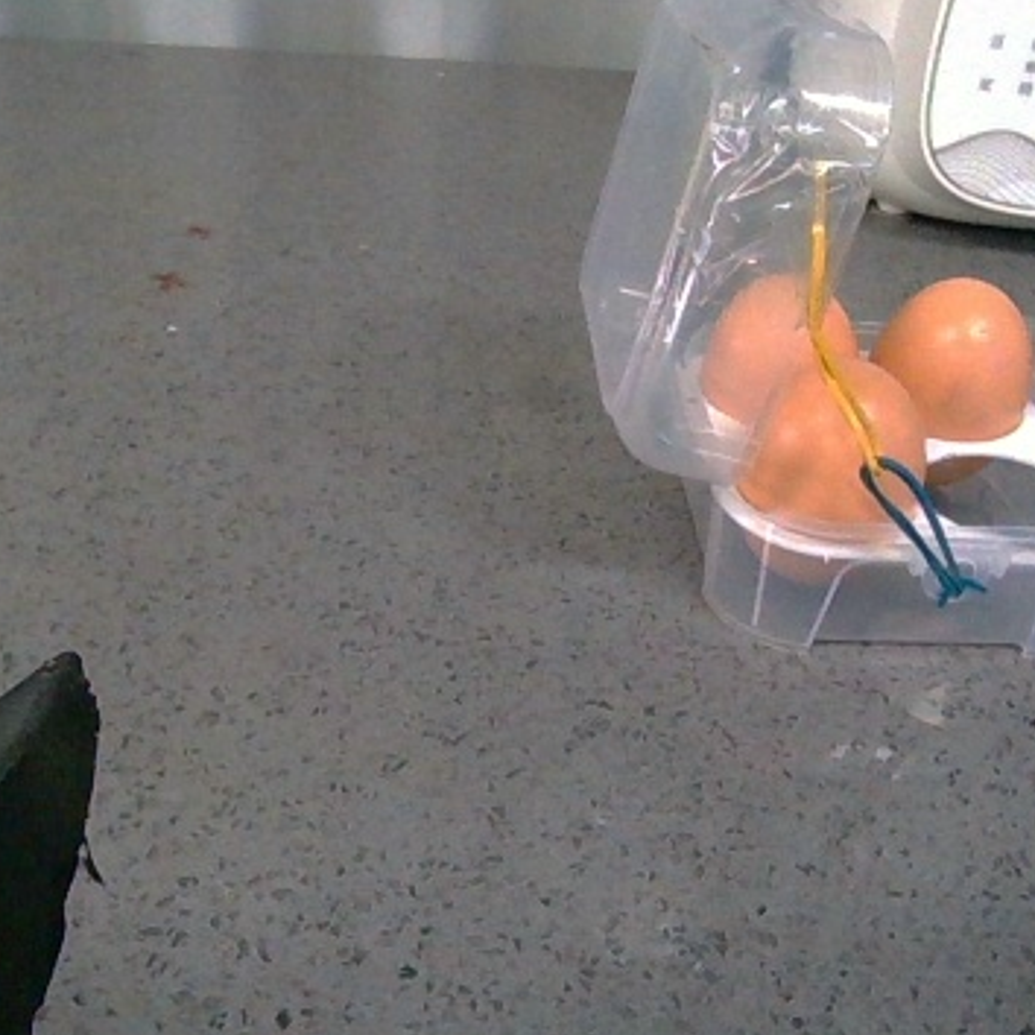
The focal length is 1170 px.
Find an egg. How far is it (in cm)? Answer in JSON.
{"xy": [957, 346], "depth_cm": 29.4}
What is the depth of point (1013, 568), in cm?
25.5
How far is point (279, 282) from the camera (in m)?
0.435
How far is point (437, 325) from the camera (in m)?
0.409
